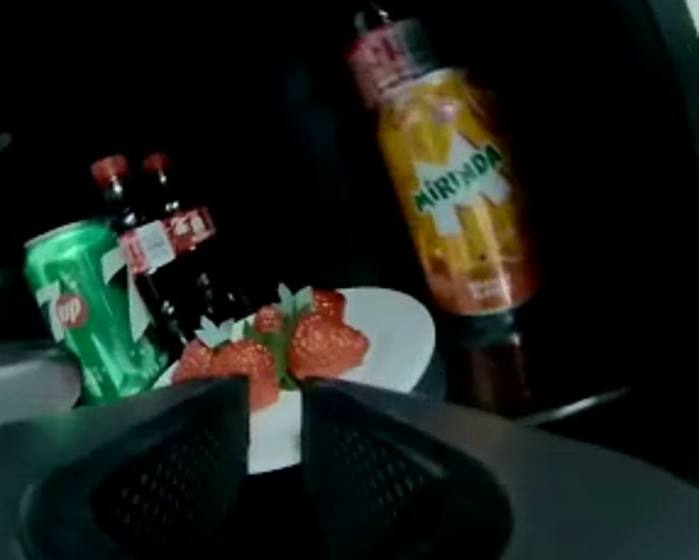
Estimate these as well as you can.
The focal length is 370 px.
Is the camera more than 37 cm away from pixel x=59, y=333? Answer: no
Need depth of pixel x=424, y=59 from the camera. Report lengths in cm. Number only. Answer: 19.0
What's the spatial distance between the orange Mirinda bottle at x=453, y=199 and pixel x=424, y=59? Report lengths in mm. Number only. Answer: 94
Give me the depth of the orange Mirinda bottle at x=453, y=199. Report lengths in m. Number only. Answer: 0.161
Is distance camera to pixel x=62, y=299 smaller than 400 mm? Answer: yes
